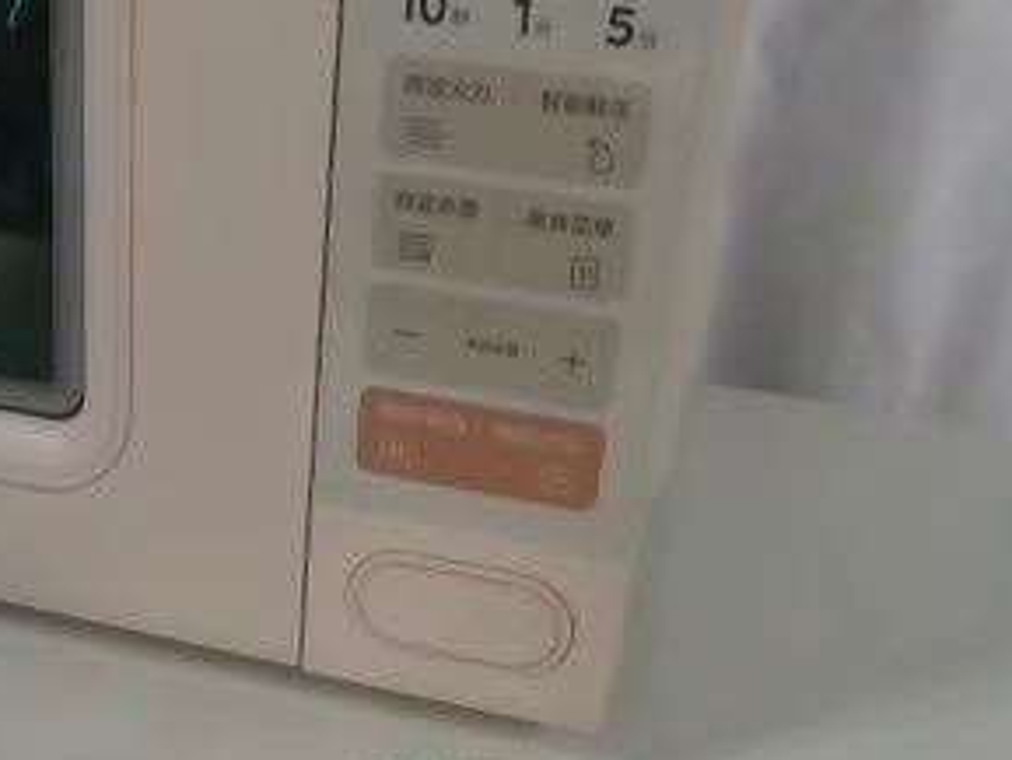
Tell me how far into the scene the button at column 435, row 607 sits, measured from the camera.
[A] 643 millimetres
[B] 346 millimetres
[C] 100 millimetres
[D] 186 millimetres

B

